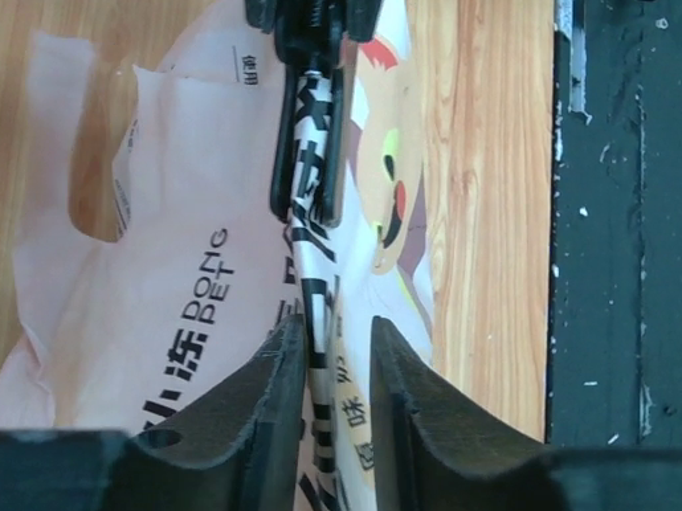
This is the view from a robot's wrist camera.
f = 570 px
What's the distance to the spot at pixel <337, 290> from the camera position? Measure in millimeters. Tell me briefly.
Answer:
I'd estimate 143 mm.
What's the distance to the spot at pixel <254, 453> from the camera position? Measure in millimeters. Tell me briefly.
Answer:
I'd estimate 72 mm.
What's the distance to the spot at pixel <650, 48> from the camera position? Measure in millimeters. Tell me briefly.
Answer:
I'd estimate 388 mm.
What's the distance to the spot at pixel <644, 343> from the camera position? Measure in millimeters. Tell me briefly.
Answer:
I'd estimate 356 mm.
